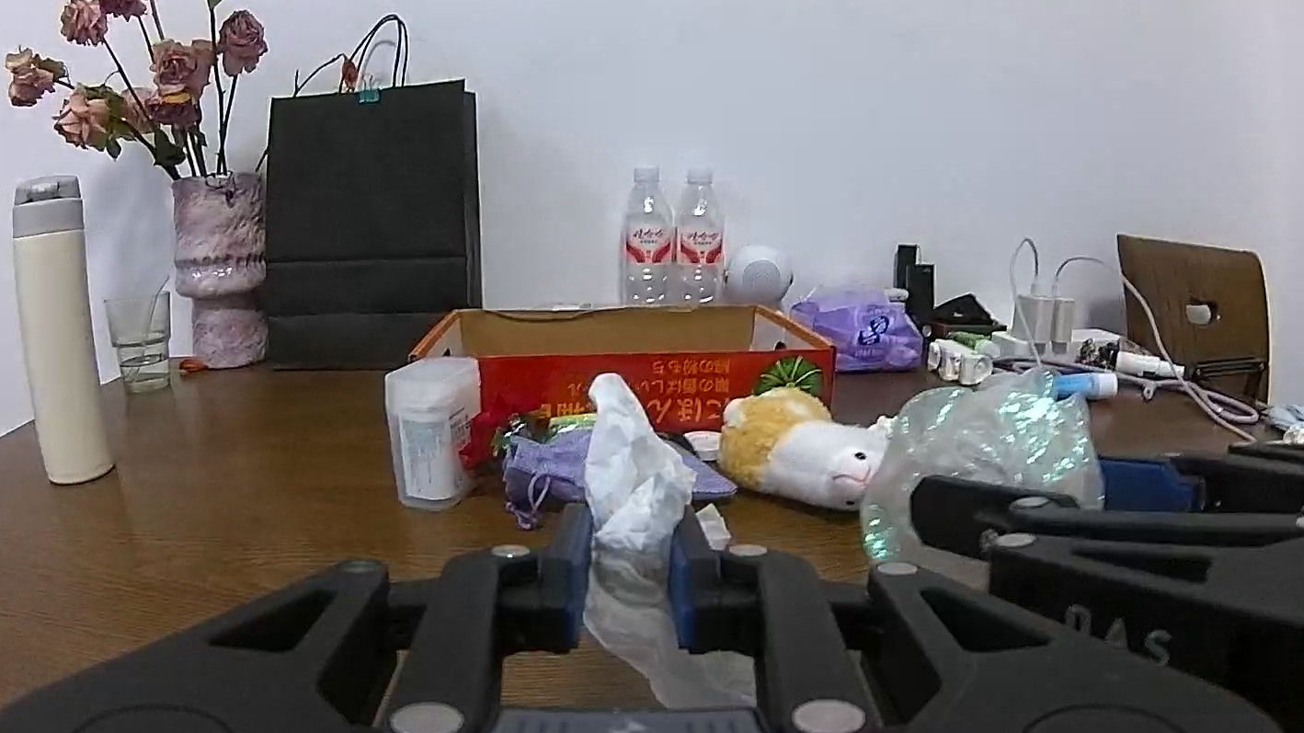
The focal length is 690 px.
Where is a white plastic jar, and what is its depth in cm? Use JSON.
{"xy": [432, 430], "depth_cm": 38.7}
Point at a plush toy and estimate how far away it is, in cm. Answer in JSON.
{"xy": [800, 453], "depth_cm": 39.1}
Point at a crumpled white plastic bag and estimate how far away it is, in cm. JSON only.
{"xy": [634, 481], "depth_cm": 13.7}
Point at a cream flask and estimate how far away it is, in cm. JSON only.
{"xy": [60, 334], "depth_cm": 37.0}
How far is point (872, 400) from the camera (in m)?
0.63
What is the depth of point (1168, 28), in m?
0.86
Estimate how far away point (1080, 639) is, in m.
0.06
